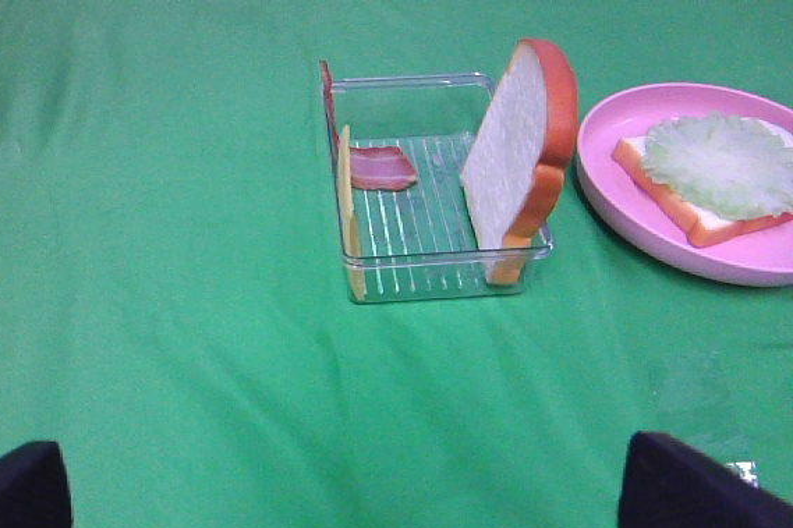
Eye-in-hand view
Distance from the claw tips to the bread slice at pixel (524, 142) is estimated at 0.34 m.
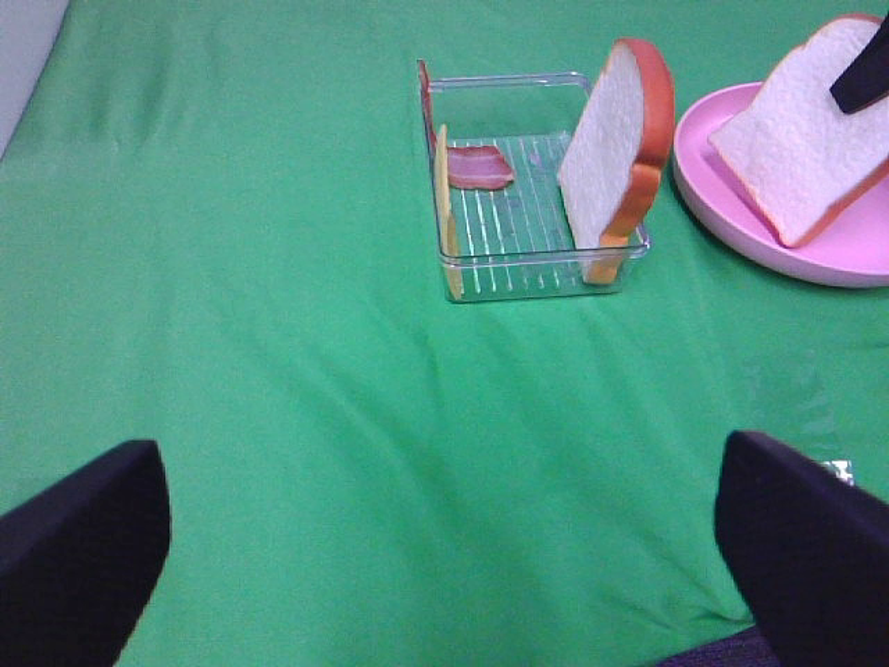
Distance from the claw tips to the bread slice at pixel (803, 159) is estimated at 0.45 m.
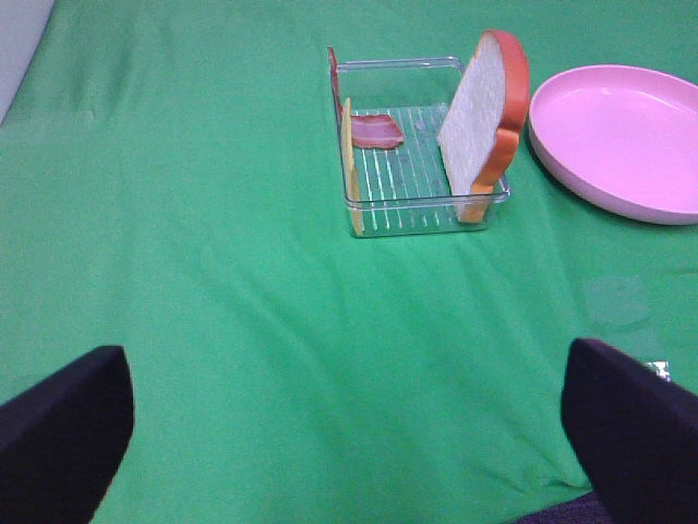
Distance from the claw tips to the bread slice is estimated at 0.34 m.
